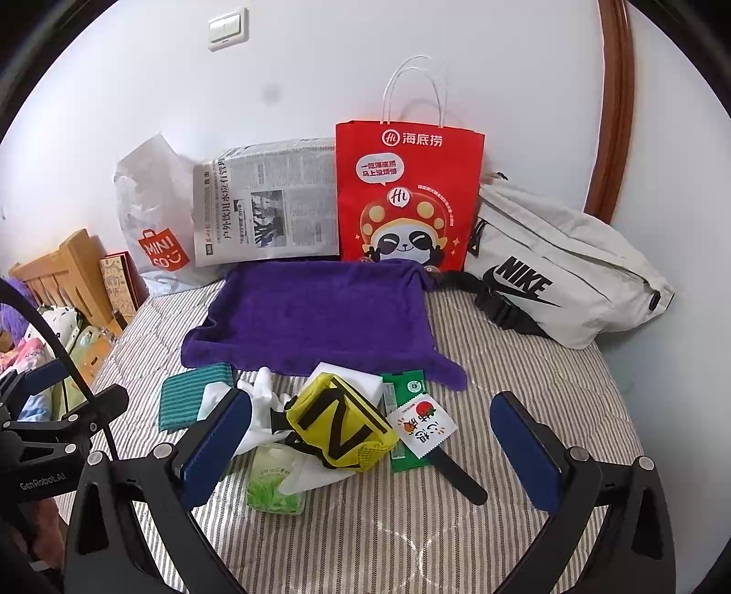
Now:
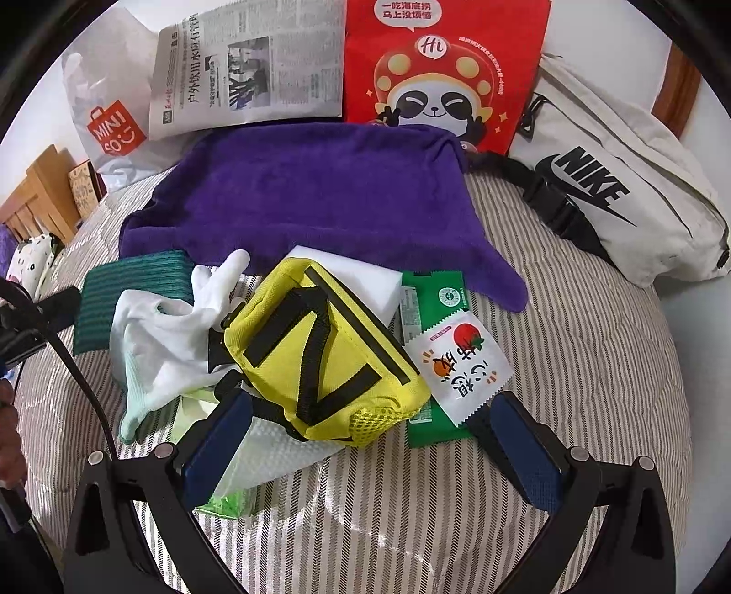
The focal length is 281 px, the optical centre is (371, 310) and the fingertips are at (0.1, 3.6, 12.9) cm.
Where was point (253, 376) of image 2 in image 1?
[304, 435]
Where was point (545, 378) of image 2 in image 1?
[481, 428]
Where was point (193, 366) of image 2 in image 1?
[260, 431]
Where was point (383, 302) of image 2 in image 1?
[372, 394]
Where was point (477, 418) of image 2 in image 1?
[433, 454]
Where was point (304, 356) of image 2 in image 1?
[332, 423]
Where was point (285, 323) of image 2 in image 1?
[321, 407]
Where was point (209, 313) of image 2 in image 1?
[266, 399]
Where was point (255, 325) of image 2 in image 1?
[305, 408]
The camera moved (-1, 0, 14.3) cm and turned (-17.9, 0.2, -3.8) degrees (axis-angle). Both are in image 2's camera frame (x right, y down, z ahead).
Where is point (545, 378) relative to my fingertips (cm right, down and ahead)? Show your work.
Same point in image 1: (481, 428)
Lens distortion: too large to triangulate
Estimated depth ≈ 17.9 cm
Right of the camera ≈ 13.2 cm
Down from the camera ≈ 5.1 cm
Offset = (right, down, depth) - fingertips = (13.2, 5.1, 17.9) - (0.1, 3.6, 12.9) = (13.1, 1.5, 5.0) cm
Would closing now pinch that exact spot? no
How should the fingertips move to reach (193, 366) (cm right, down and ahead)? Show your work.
Same point in image 1: (260, 431)
Lens distortion: too large to triangulate
Estimated depth ≈ 15.2 cm
Right of the camera ≈ -11.4 cm
Down from the camera ≈ 3.6 cm
Offset = (right, down, depth) - fingertips = (-11.4, 3.6, 15.2) - (0.1, 3.6, 12.9) = (-11.5, 0.0, 2.3) cm
Would closing now pinch that exact spot? no
